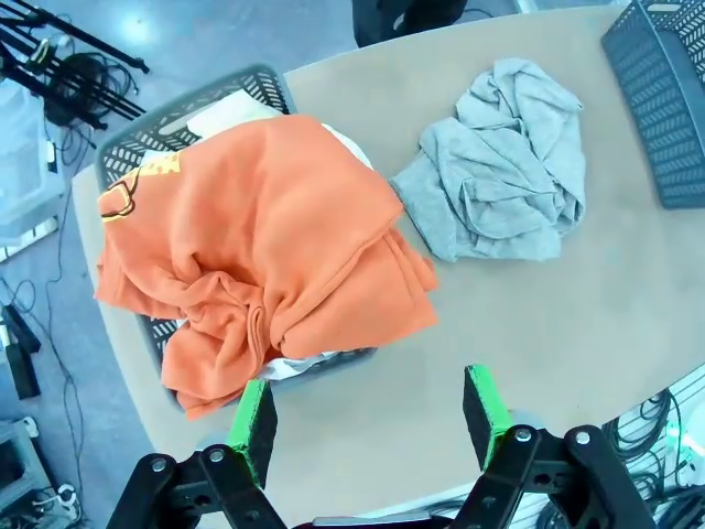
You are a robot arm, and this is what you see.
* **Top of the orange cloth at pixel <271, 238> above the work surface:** 195 mm
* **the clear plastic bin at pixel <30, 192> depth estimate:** 1390 mm
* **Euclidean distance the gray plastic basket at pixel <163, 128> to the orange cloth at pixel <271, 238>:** 208 mm
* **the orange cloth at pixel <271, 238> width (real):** 188 mm
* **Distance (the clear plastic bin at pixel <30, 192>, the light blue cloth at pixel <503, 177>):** 1919 mm
